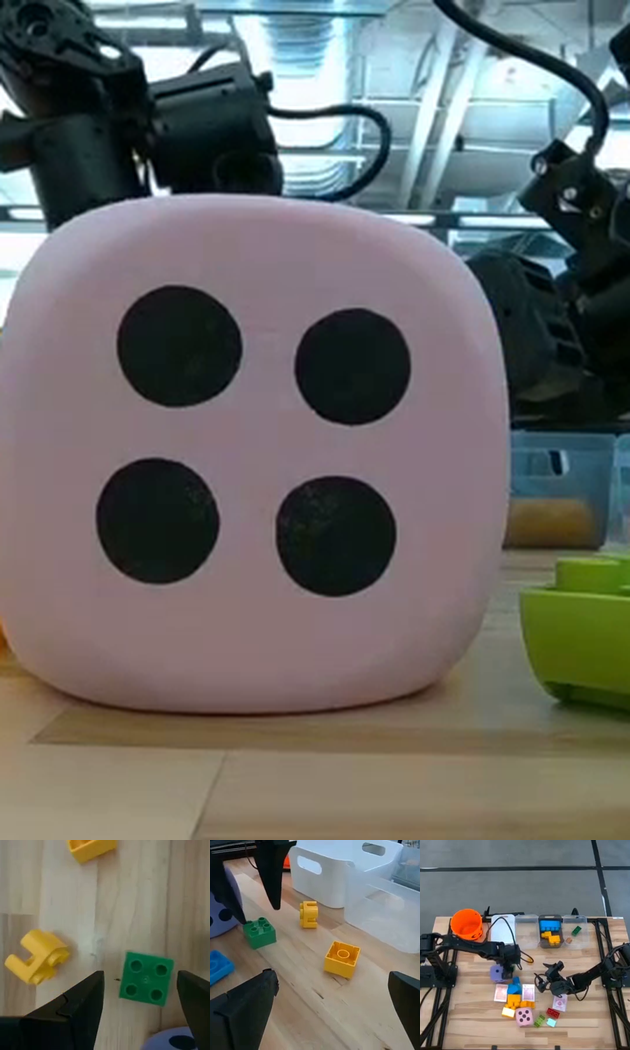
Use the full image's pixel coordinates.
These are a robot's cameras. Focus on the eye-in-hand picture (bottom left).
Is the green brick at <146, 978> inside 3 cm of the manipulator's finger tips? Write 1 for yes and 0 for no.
1
